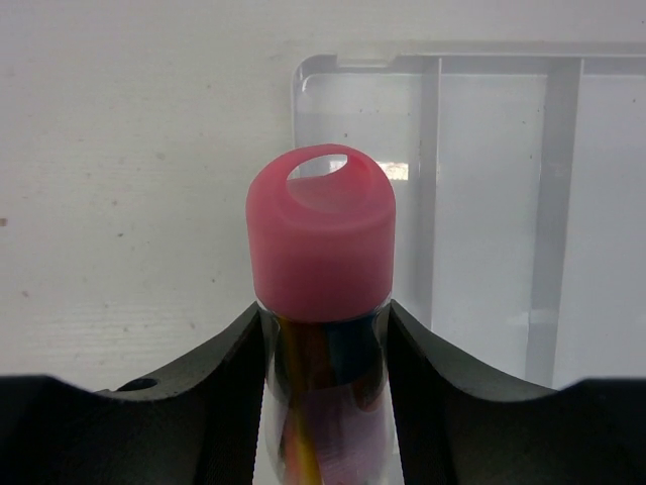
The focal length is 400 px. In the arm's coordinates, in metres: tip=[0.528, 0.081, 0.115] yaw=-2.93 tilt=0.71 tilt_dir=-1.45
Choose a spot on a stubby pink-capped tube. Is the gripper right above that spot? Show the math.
Stubby pink-capped tube: pixel (321, 237)
Going straight down, the gripper lands at: (327, 296)
Gap right in the picture ≈ -0.003 m
Gap up in the picture ≈ 0.027 m
Picture right, in the arm's axes = (cos(yaw), sin(yaw)) = (cos(-2.93), sin(-2.93)) = (-0.978, -0.210)
Picture up, in the arm's axes = (-sin(yaw), cos(yaw)) = (0.210, -0.978)
Move = gap right · picture right + gap up · picture up = -0.003 · (-0.978, -0.210) + 0.027 · (0.210, -0.978) = (0.009, -0.026) m
New position = tip + move = (0.528, 0.081) + (0.009, -0.026) = (0.537, 0.055) m
Length of the move = √(0.009² + (-0.026)²) = 0.028 m
Lined up (within 0.02 m)? 0.028 ≥ 0.02, so no
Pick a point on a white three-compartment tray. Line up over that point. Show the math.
White three-compartment tray: pixel (505, 193)
Going straight down, the gripper lands at: (327, 296)
Gap right in the picture ≈ 0.118 m
Gap up in the picture ≈ 0.034 m
Picture right, in the arm's axes = (cos(yaw), sin(yaw)) = (cos(-2.93), sin(-2.93)) = (-0.978, -0.210)
Picture up, in the arm's axes = (-sin(yaw), cos(yaw)) = (0.210, -0.978)
Move = gap right · picture right + gap up · picture up = 0.118 · (-0.978, -0.210) + 0.034 · (0.210, -0.978) = (-0.108, -0.058) m
New position = tip + move = (0.528, 0.081) + (-0.108, -0.058) = (0.420, 0.023) m
Length of the move = √((-0.108)² + (-0.058)²) = 0.123 m
Lined up before the move (within 0.02 m)? 0.123 ≥ 0.02, so no
